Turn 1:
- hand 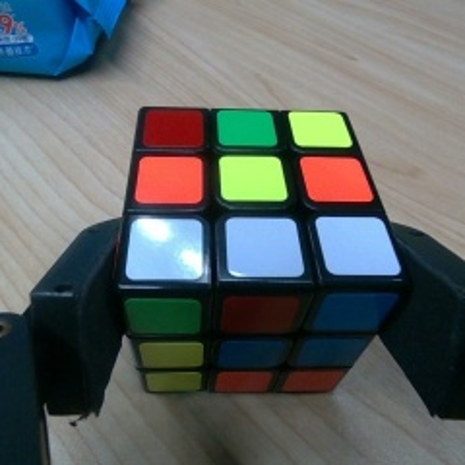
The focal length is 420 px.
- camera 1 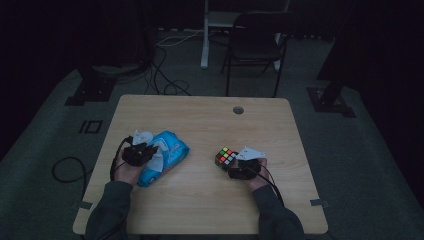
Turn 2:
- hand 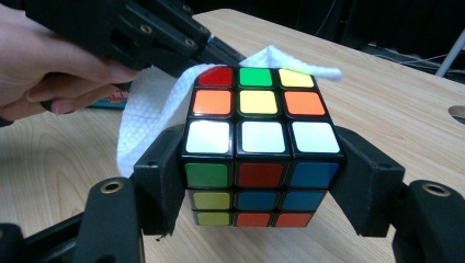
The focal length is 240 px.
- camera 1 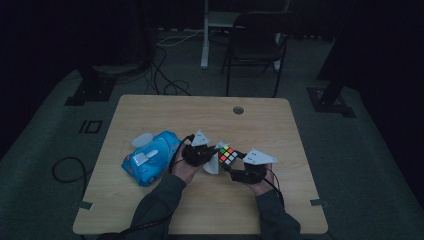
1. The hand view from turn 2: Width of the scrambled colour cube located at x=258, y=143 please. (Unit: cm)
I'd put it at 5.4 centimeters.
